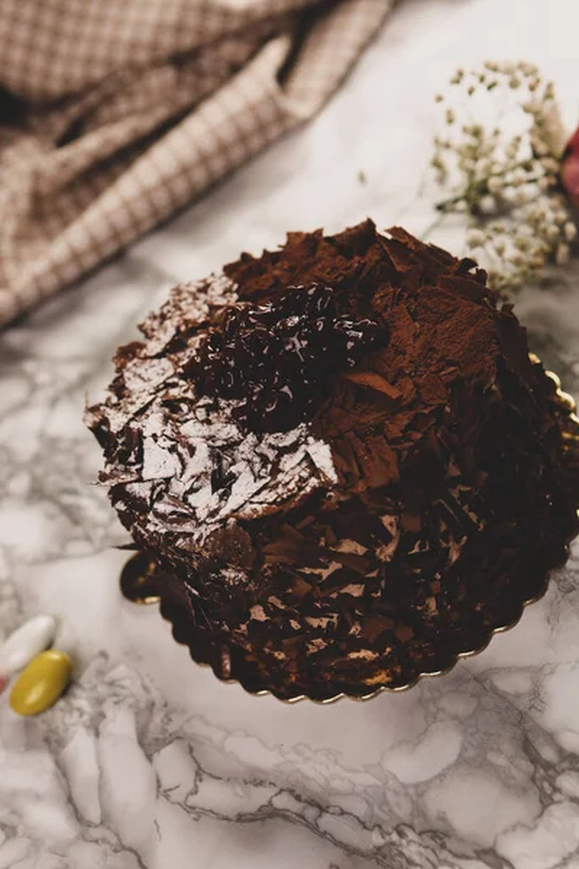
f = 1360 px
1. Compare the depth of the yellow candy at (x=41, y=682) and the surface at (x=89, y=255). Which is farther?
surface at (x=89, y=255)
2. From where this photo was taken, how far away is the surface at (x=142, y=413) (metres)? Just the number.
0.411
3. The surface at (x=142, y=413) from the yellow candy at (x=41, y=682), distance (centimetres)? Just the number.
10.4
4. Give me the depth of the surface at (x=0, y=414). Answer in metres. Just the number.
0.537
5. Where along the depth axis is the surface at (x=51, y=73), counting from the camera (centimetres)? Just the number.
59.2
